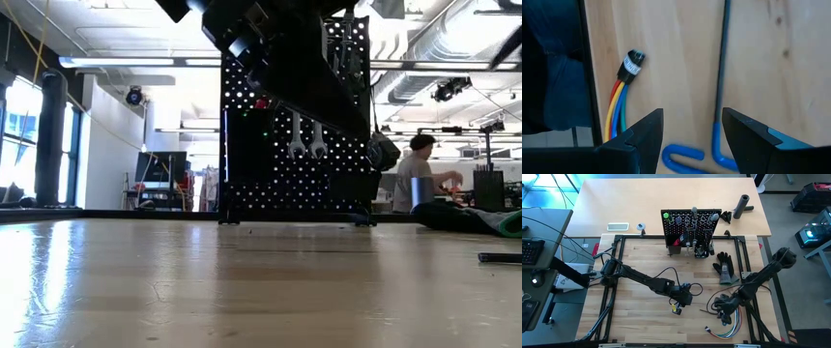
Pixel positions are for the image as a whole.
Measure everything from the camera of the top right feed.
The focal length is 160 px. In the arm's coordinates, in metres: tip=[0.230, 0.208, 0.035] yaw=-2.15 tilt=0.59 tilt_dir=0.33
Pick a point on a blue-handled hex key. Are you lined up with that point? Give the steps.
Blue-handled hex key: at (720, 87)
Spot straight below the gripper: (712, 107)
Gap right in the picture ~ 0.007 m
Gap up in the picture ~ 0.019 m
Picture right, in the arm's axes = (cos(yaw), sin(yaw)) = (cos(-2.15), sin(-2.15)) = (-0.547, -0.837)
Picture up, in the arm's axes = (-sin(yaw), cos(yaw)) = (0.837, -0.547)
Move = gap right * picture right + gap up * picture up = 0.007 * (-0.547, -0.837) + 0.019 * (0.837, -0.547) = (0.012, -0.016) m
Goal = tip + move = (0.230, 0.208) + (0.012, -0.016) = (0.242, 0.192) m
Length of the move = sqrt(0.012**2 + (-0.016)**2) = 0.02000 m
Lined up (within 0.02 m)? 0.02000 >= 0.02, so no
